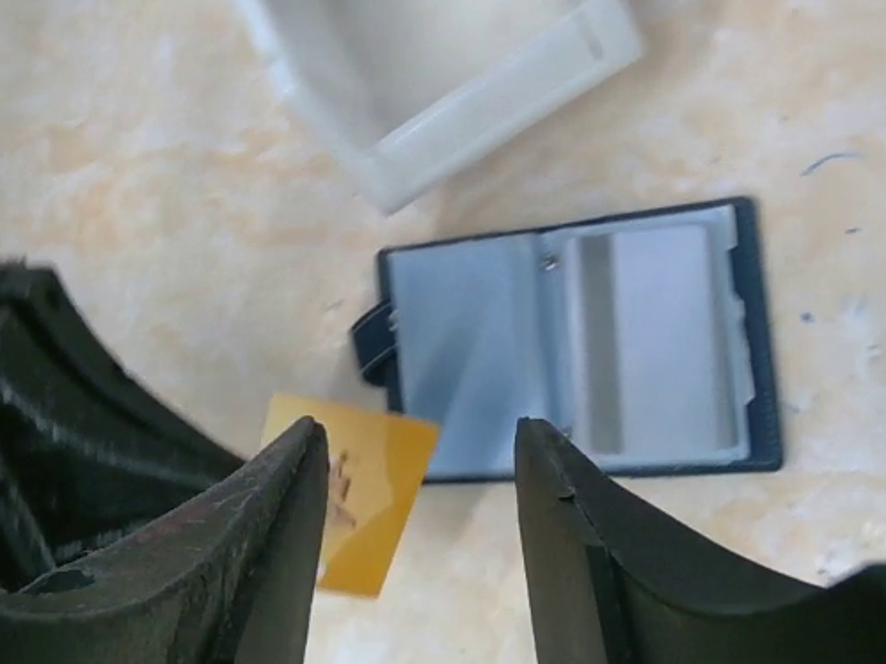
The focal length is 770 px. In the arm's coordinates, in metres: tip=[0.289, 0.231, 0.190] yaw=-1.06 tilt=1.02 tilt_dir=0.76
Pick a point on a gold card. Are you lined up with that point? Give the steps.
Gold card: at (384, 442)
Where the gripper would land if it went straight down: (586, 418)
Gap right in the image ~ -0.050 m
Gap up in the image ~ -0.007 m
Image right, in the arm's axes = (cos(yaw), sin(yaw)) = (cos(-1.06), sin(-1.06)) = (0.489, -0.872)
Image up, in the arm's axes = (-sin(yaw), cos(yaw)) = (0.872, 0.489)
Move = gap right * image right + gap up * image up = -0.050 * (0.489, -0.872) + (-0.007) * (0.872, 0.489) = (-0.031, 0.040) m
New position = tip + move = (0.289, 0.231) + (-0.031, 0.040) = (0.258, 0.271) m
Distance to move = sqrt((-0.031)**2 + 0.040**2) = 0.051 m
Lined up (within 0.02 m)? 0.051 >= 0.02, so no
